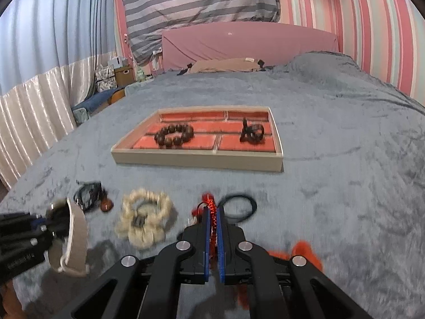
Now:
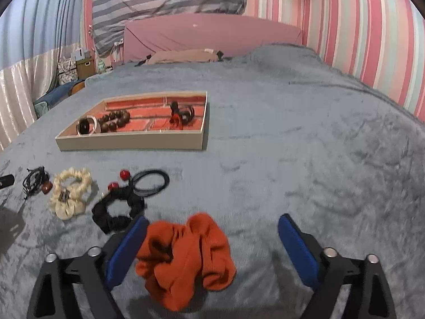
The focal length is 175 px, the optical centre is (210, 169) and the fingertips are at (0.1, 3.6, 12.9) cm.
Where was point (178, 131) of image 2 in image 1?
[256, 153]
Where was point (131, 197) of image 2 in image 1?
[224, 225]
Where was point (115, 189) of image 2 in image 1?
[204, 215]
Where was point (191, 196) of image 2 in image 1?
[281, 221]
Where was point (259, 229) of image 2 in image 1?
[341, 251]
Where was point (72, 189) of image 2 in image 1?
[149, 214]
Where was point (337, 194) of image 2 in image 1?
[394, 215]
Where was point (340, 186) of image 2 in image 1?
[396, 207]
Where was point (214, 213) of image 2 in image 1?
[306, 238]
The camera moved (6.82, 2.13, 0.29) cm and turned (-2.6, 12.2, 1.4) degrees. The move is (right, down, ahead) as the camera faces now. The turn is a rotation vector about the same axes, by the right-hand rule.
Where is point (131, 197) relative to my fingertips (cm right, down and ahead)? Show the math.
Same point in image 1: (224, 225)
Lens distortion: too large to triangulate
Estimated depth ~ 18.5 cm
Right of the camera ~ -9.2 cm
Down from the camera ~ 3.3 cm
From the fingertips = (right, down, depth) - fingertips = (-9.2, 3.3, 18.5) - (0.1, 3.6, 12.9) = (-9.3, -0.3, 5.6) cm
Between the fingers? no
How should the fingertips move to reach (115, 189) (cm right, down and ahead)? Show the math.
Same point in image 1: (204, 215)
Lens distortion: too large to triangulate
Estimated depth ~ 19.1 cm
Right of the camera ~ -11.6 cm
Down from the camera ~ 2.5 cm
From the fingertips = (right, down, depth) - fingertips = (-11.6, 2.5, 19.1) - (0.1, 3.6, 12.9) = (-11.7, -1.1, 6.2) cm
Between the fingers? no
